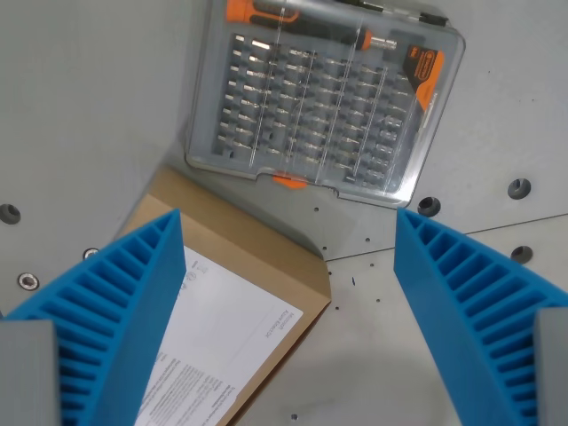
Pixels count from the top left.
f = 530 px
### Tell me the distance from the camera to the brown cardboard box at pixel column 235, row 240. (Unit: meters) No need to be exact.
0.38 metres

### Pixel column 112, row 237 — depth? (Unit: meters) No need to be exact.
0.44 metres

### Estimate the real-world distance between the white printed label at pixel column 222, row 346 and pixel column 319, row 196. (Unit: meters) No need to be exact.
0.14 metres

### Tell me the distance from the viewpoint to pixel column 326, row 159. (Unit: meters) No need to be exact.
0.39 metres

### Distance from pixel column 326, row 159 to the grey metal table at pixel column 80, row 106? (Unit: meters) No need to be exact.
0.18 metres

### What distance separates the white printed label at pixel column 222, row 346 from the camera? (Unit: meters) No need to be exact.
0.41 metres

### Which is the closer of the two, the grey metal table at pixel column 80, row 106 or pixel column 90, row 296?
Pixel column 90, row 296

